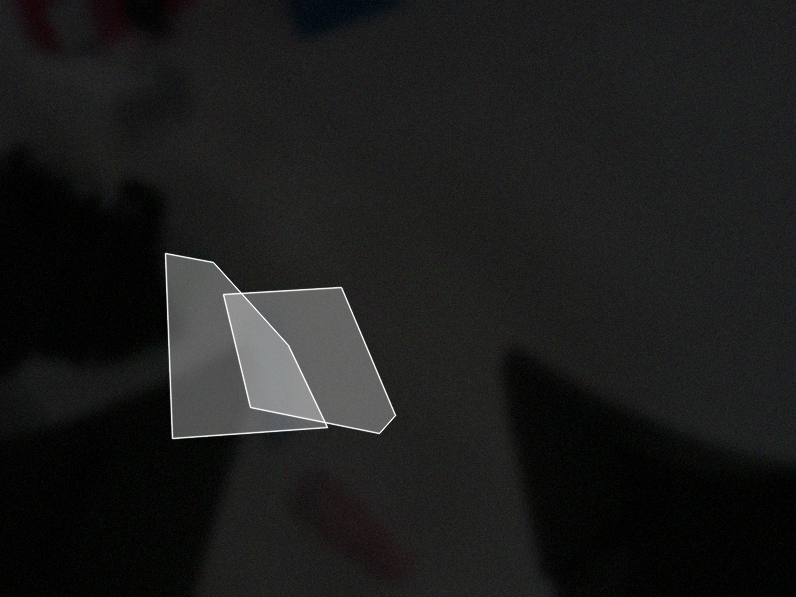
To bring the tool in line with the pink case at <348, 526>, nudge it left.
